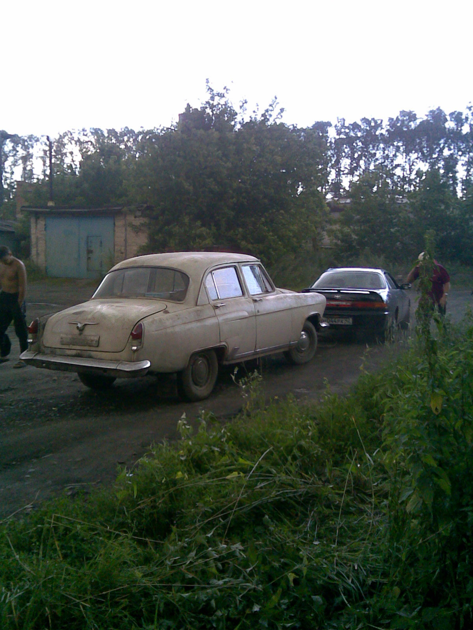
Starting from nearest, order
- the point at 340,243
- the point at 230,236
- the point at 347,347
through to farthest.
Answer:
the point at 347,347 → the point at 230,236 → the point at 340,243

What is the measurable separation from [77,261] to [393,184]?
19.3 meters

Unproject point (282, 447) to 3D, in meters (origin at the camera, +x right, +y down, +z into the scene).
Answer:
(0.33, 0.97, 4.26)

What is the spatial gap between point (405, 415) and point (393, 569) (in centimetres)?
73

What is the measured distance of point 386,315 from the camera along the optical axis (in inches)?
416

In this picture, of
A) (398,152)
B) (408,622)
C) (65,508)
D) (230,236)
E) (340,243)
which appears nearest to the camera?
(408,622)

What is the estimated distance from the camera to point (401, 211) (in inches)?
1179

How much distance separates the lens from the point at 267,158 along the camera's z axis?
2183 centimetres

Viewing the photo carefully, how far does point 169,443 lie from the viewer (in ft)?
16.8

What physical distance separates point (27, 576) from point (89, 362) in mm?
3484

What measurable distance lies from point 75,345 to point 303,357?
3.79 metres

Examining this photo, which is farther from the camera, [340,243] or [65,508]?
[340,243]

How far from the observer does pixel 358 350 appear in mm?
10367

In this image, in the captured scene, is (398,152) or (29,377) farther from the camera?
(398,152)

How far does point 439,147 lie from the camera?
60594mm

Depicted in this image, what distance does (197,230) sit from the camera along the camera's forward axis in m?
20.7

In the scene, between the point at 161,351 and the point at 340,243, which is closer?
the point at 161,351

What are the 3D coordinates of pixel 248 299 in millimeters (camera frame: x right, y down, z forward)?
(151, -208, 7586)

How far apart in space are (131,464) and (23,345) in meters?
5.10

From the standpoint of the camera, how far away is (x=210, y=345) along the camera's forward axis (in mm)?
6719

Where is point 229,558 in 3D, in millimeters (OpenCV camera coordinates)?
(-34, 1283, 3064)

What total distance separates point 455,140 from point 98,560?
64041 millimetres

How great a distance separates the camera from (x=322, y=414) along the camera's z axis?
16.4 ft
